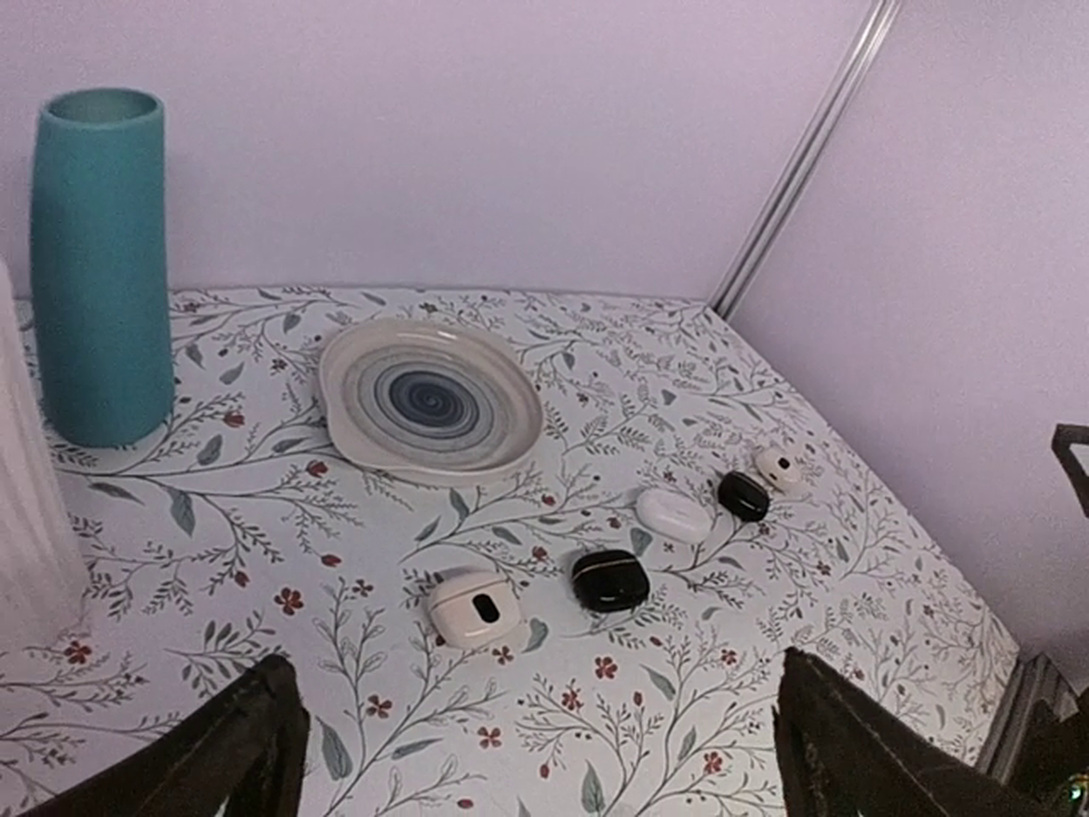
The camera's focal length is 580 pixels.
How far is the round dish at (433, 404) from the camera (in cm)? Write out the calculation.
Real size ~ 17.9 cm
Edge pixels: (322, 389), (542, 419)
Size in the image = sqrt((542 - 322)**2 + (419 - 389)**2) = 222 px
Distance = focal length * real size / size in the image = 580 * 17.9 / 222 = 46.8 cm
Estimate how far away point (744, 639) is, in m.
0.40
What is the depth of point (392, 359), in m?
0.48
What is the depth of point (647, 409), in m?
0.59
